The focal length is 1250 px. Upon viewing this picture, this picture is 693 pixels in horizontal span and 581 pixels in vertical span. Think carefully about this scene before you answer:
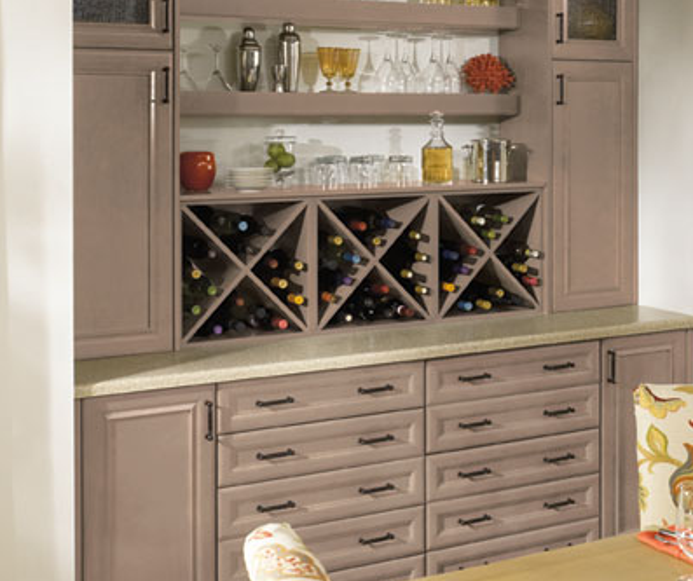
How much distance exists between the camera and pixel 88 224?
3.58 meters

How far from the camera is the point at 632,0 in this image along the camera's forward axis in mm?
4393

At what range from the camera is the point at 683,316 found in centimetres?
431

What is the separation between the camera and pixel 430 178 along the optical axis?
433 cm

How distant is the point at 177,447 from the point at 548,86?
1.81 meters

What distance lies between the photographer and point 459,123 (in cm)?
454

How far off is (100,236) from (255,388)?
0.61m

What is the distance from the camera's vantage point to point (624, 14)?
4.39m

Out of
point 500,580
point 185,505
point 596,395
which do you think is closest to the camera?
point 500,580

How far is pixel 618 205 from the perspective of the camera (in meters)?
4.50

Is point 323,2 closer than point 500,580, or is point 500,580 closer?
point 500,580

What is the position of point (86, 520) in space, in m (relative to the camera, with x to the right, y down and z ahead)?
(-0.68, 0.61, 3.38)

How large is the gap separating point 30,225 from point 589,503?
2.12 metres

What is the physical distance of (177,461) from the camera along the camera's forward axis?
351 cm

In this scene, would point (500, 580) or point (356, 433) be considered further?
point (356, 433)

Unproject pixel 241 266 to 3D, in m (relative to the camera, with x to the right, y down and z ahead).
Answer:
(-0.32, -0.08, 3.87)

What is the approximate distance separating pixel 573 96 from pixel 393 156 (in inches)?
26.7

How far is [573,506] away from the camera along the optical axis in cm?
419

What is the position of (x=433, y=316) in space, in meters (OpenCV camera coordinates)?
(0.29, 0.09, 4.21)

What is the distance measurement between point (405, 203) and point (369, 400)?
0.77 m

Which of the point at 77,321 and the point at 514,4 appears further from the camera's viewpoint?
the point at 514,4

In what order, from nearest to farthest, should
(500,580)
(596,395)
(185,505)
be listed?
1. (500,580)
2. (185,505)
3. (596,395)

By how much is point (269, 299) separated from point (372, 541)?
2.66 ft
